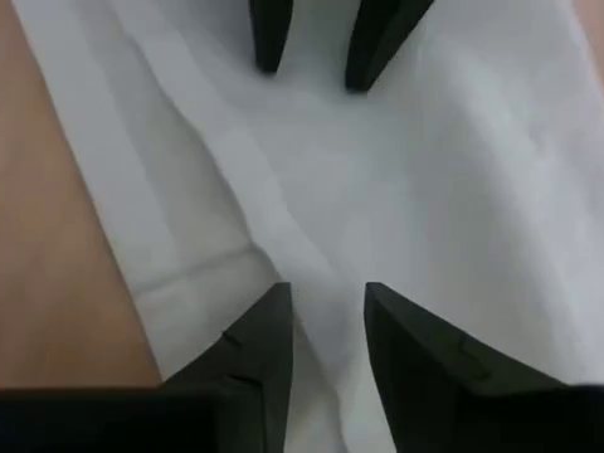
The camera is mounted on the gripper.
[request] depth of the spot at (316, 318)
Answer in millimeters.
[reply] Around 118mm
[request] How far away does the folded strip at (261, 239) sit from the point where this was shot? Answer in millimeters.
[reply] Around 115mm
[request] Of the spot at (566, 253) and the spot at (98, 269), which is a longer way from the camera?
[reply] The spot at (566, 253)
